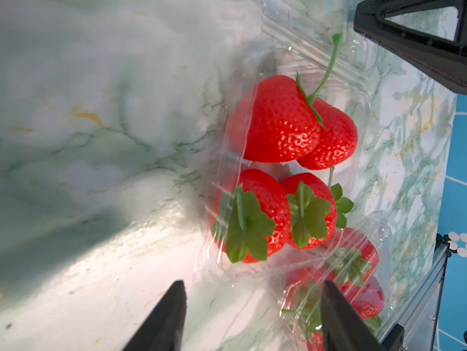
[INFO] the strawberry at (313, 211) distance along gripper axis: 5 centimetres
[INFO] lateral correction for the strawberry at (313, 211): 3 centimetres to the right
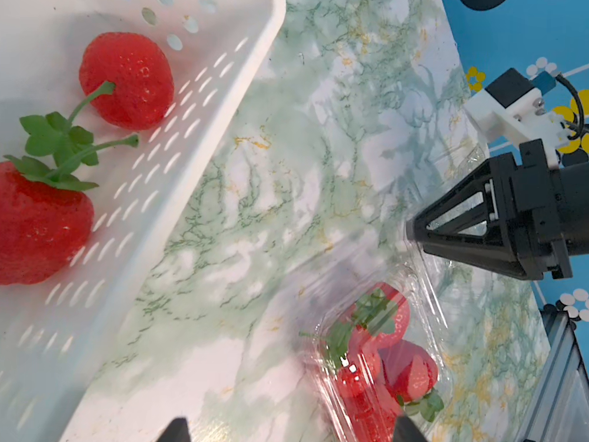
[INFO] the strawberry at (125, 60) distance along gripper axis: 12 centimetres
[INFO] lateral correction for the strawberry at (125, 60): 7 centimetres to the left
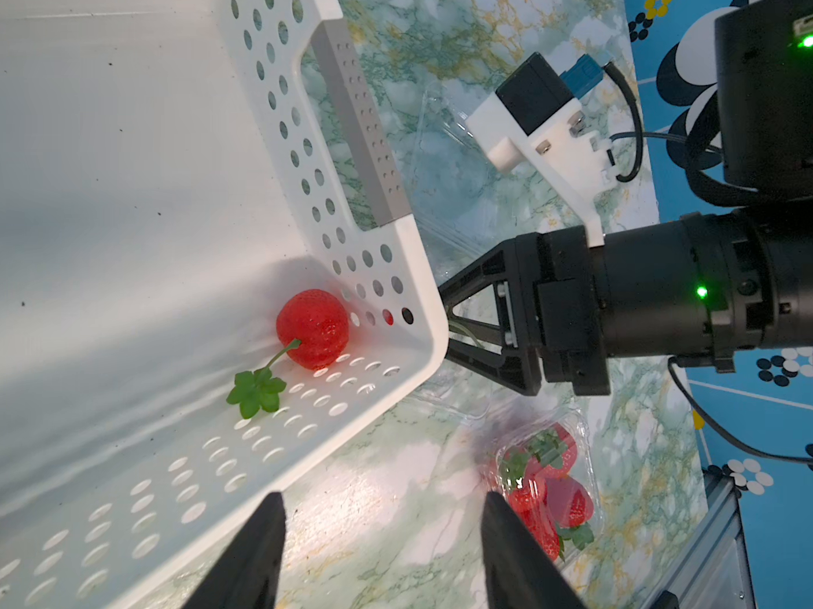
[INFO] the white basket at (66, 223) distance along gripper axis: 10 centimetres
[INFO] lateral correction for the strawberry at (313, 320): 3 centimetres to the left
